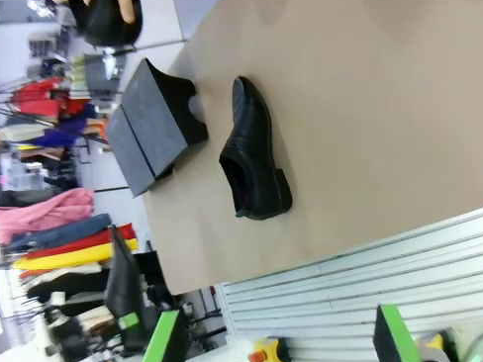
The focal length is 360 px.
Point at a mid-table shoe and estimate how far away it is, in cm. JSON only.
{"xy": [252, 151], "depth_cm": 59.8}
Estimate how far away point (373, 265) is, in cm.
68.6
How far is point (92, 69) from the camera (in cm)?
319.3
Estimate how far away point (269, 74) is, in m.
0.621
